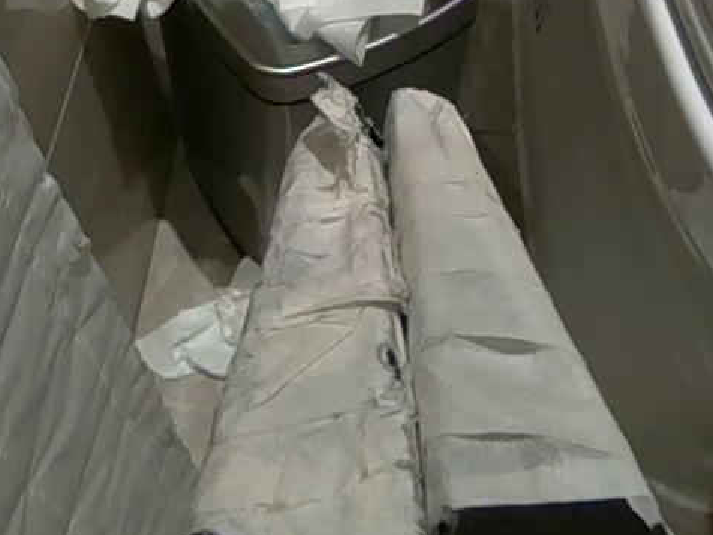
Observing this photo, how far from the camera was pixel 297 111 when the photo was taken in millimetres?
599

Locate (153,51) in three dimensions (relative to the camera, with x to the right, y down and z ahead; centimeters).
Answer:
(-16.5, -17.3, 75.7)

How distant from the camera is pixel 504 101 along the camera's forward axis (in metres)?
0.945

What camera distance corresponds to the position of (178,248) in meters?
0.842

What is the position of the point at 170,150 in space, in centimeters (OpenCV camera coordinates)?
(-17.3, -10.7, 87.0)

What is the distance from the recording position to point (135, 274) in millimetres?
803

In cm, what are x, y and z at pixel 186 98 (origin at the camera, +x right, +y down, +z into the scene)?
(-12.1, -11.8, 66.5)

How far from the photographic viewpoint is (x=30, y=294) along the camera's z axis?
28.3 centimetres

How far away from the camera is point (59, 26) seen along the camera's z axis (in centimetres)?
55.1

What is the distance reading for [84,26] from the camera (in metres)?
0.599

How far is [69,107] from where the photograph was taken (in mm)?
591

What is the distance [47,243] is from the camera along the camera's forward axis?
0.289m
